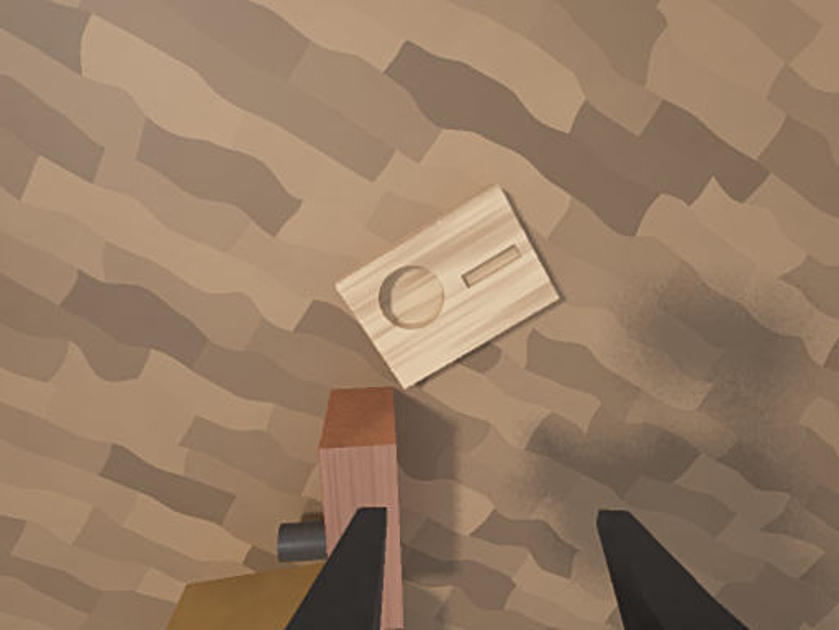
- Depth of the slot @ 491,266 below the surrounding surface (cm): 0.5
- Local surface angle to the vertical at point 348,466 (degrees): 90
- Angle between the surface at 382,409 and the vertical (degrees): 0
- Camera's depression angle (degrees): 73
